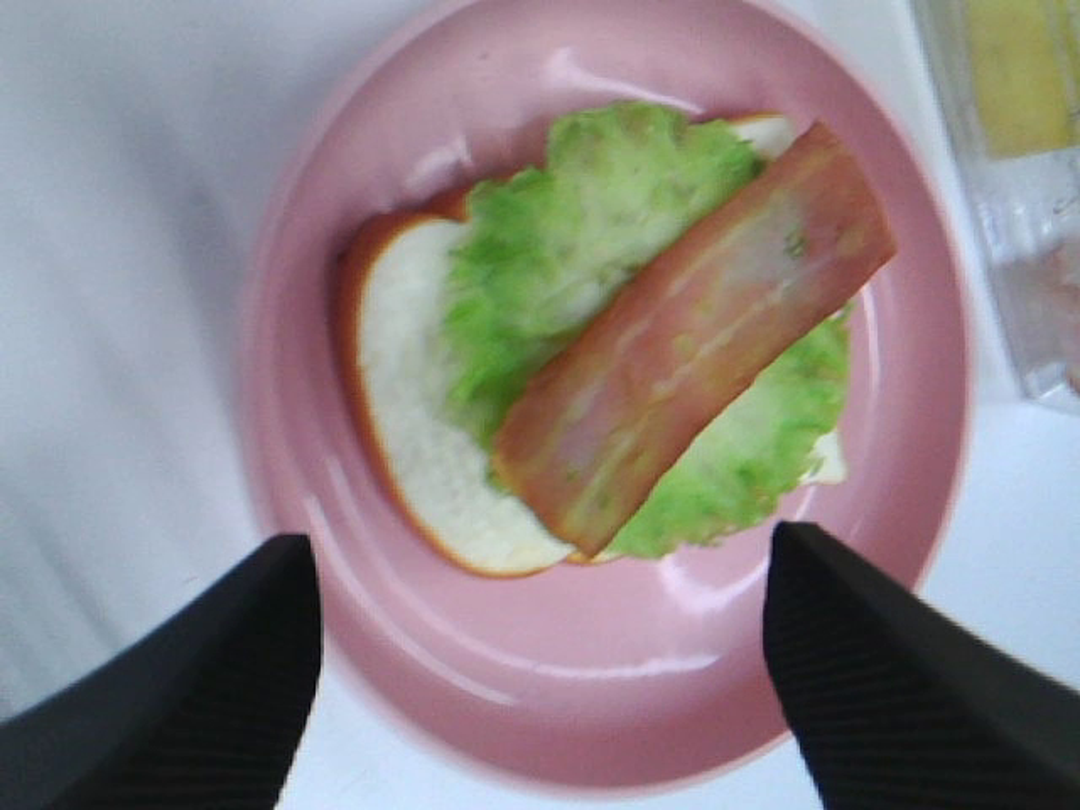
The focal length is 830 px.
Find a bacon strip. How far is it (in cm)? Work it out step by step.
Location: (604, 417)
Edges: (528, 503), (857, 169)
Apparent size = sqrt((857 - 528)**2 + (503 - 169)**2) = 469 px
Physical size ~ 12.4 cm
Distance = focal length * physical size / apparent size = 830 * 12.4 / 469 = 21.9 cm
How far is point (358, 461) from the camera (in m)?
0.202
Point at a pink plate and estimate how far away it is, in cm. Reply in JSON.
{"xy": [604, 675], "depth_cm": 23.7}
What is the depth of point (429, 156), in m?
0.200
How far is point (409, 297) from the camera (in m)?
0.188
